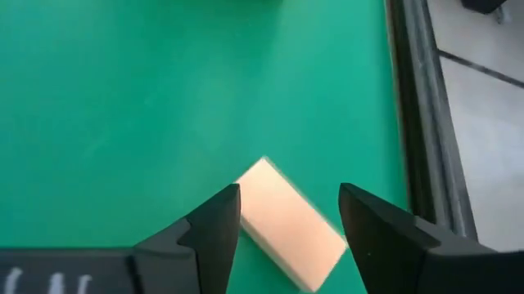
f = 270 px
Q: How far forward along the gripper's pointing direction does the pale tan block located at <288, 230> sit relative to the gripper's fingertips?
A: 14 millimetres
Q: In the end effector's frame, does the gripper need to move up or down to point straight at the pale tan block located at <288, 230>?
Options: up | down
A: down
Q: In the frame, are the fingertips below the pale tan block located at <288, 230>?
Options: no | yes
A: no
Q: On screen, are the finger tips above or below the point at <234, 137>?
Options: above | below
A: below
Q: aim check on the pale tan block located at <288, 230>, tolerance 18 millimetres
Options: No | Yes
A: No
